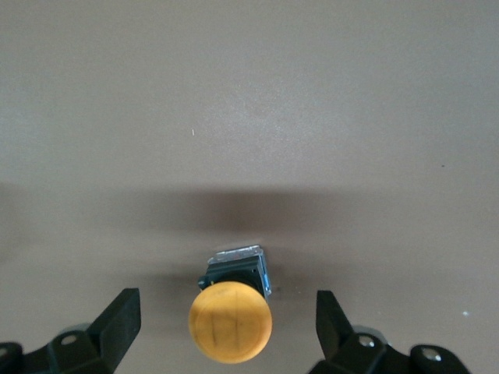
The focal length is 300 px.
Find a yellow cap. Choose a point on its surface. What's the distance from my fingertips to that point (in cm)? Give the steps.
Where the fingertips would meet: pixel (231, 298), depth ≈ 16.4 cm
Yellow cap: pixel (229, 315), depth ≈ 13.1 cm
Ahead = object depth - fingertip depth = 13.1 - 16.4 = -3.3 cm
Right of the fingertips ≈ 0.1 cm
Down from the fingertips ≈ -0.4 cm
Straight-line distance = √(ahead² + right² + down²) = √((-3.3)² + 0.1² + (-0.4)²) = 3.3 cm
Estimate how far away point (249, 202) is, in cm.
21.0
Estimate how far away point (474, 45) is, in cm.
19.8
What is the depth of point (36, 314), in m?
0.221
